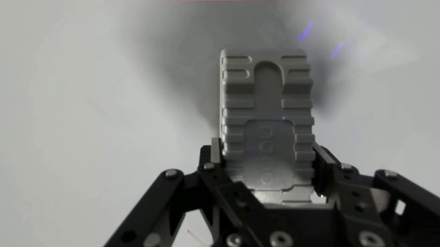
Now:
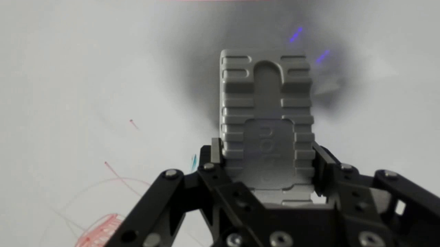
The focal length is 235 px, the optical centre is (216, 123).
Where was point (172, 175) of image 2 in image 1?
on the gripper
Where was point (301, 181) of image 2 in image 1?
moved
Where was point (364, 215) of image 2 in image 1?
on the gripper
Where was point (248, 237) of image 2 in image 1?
on the gripper
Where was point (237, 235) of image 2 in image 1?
on the gripper
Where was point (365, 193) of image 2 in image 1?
on the gripper
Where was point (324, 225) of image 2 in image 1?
on the gripper
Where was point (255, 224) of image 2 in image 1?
on the gripper
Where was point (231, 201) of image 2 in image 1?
on the gripper
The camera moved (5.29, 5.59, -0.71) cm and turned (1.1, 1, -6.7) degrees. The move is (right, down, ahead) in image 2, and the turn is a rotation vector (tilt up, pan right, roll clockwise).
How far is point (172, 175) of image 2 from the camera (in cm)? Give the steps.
Same point in image 1: it moves with the camera, so can't triangulate
Depth ≈ 11.7 cm
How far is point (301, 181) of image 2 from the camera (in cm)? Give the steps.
Same point in image 1: it moved, so can't triangulate
Depth ≈ 13.9 cm
